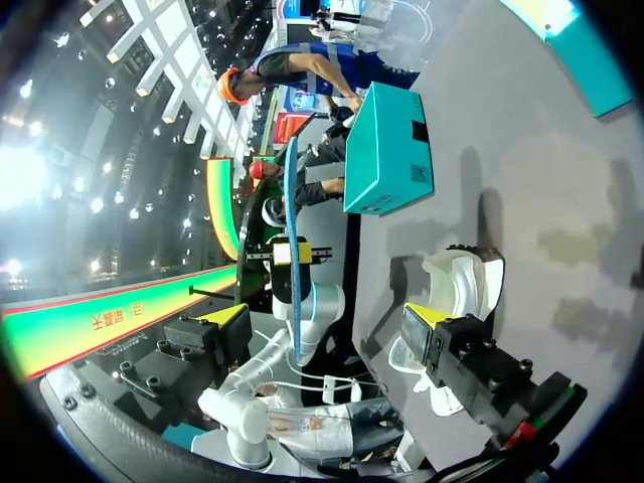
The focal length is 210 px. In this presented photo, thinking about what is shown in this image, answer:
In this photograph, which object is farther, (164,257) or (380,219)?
(164,257)

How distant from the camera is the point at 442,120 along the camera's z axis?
1.251 feet

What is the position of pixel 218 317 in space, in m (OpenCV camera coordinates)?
(-0.050, 0.040, 0.086)

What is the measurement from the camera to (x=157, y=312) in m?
4.182

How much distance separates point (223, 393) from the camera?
1.293 ft

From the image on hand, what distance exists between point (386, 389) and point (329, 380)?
6.481ft

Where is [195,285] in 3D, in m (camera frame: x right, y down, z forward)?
(-4.180, 1.714, 5.878)

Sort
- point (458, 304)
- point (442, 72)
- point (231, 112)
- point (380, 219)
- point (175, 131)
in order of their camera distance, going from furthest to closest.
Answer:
point (231, 112) > point (175, 131) > point (380, 219) > point (442, 72) > point (458, 304)

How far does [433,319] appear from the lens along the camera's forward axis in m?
0.082

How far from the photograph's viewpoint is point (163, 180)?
468.0 cm

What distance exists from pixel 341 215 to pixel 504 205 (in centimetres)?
247.5

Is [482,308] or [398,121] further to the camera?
[398,121]

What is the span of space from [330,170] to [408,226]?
454mm

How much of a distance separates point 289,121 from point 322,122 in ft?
15.216

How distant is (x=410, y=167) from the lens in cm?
43.0

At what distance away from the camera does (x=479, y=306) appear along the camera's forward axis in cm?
22.4

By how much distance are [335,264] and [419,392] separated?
7.501ft

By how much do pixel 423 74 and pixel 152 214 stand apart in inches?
251.69

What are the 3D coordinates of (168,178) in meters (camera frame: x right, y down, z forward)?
(-4.544, -1.570, 4.866)

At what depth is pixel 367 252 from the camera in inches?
35.92

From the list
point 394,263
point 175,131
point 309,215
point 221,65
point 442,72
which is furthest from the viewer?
point 221,65

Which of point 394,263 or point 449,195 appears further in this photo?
point 394,263

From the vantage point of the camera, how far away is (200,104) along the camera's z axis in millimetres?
5157
